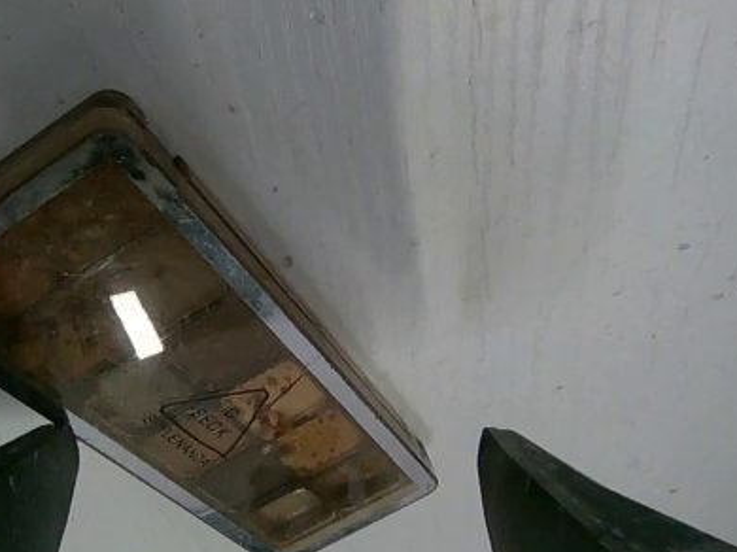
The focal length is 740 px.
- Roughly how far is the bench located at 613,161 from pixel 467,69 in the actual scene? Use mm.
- 41 mm.
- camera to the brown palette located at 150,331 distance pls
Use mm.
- 136 mm.
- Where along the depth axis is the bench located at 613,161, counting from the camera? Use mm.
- 155 mm.
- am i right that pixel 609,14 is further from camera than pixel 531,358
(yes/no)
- No.
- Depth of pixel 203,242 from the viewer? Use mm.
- 124 mm.
